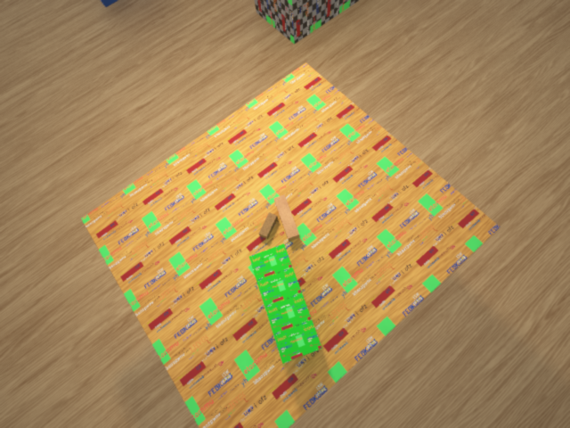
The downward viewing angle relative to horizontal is 70 deg.
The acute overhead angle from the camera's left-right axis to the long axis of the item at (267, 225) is 66 deg.
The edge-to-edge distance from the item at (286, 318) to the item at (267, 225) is 6.5 centimeters.
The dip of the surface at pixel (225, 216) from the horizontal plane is 0 deg.
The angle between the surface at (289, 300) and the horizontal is 0 deg.
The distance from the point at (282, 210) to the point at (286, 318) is 29.7 centimeters.
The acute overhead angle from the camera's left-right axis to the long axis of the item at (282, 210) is 71 deg.
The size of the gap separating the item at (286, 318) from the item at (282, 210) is 4.0 centimeters.
